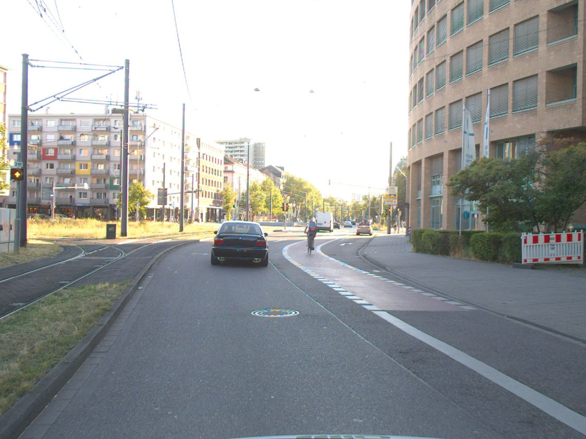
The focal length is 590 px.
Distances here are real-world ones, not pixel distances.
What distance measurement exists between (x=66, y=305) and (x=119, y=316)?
3.07 feet

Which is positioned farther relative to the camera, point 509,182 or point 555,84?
point 555,84

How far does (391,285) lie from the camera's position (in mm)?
13861

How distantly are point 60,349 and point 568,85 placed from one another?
121 ft

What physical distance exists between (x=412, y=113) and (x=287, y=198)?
2691 cm

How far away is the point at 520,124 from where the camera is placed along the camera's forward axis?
37358 millimetres

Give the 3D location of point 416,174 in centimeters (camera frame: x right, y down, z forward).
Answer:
(1194, -415, 5690)

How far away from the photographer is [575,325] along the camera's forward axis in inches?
335

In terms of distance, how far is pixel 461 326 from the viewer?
27.6ft

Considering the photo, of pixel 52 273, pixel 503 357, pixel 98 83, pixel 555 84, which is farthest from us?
pixel 555 84

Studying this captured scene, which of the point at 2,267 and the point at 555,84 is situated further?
the point at 555,84

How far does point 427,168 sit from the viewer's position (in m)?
51.4

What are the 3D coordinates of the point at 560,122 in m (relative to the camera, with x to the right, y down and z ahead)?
(15.78, -5.50, 34.42)

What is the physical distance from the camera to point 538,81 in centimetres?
3611

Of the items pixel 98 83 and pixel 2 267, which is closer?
pixel 2 267

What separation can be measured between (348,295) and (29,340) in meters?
6.38

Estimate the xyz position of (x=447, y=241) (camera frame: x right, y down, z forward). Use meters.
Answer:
(6.60, 0.90, 25.03)

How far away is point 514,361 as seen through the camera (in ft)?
20.6

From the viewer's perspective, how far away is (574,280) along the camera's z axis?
1468 cm

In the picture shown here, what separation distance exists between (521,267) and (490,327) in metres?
11.5

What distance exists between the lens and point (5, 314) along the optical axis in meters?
8.74

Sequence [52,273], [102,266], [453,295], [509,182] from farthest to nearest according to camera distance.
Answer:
1. [509,182]
2. [102,266]
3. [52,273]
4. [453,295]

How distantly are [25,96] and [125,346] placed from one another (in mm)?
19209
